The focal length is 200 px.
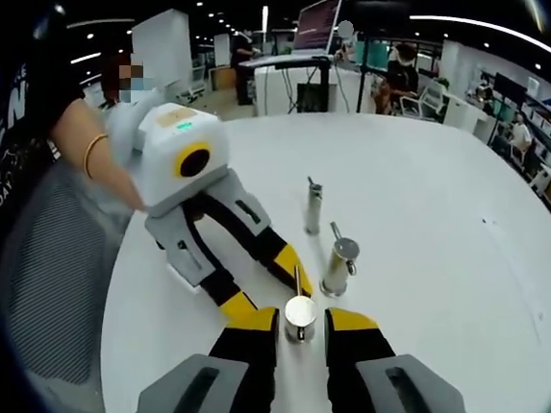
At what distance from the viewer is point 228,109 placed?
2.992 metres

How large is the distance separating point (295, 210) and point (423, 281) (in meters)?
0.177

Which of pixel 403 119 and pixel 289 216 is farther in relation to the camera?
pixel 403 119

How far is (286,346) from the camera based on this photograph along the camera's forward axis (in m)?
0.141

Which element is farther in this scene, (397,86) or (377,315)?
(397,86)

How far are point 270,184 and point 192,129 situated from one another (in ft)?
0.664

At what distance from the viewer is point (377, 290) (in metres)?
0.168

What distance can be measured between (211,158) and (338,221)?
0.556 feet

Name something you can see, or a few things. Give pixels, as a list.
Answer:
- seated person [30,177]

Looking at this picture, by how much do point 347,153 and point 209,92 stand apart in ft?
15.624

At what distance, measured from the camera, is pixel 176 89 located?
9.647 feet

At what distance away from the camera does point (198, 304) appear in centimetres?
17.2

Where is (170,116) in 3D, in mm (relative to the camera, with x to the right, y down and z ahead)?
(-63, -54, 102)

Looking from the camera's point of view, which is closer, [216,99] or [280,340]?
[280,340]

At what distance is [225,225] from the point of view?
169 millimetres

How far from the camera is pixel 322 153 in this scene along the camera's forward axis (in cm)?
36.2

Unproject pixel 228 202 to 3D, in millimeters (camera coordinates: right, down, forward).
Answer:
(-38, -4, 162)

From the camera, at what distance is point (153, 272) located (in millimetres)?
200
